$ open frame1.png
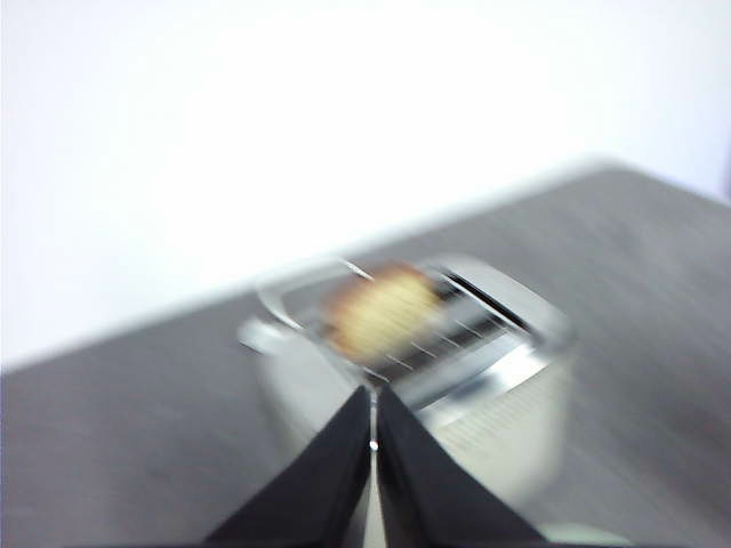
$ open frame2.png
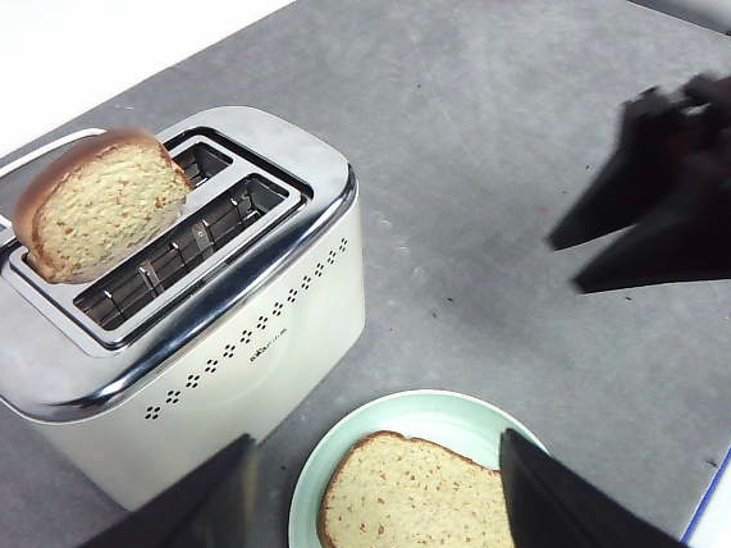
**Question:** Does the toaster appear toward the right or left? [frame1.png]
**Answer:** Right.

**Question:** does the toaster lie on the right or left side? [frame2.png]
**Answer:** Left.

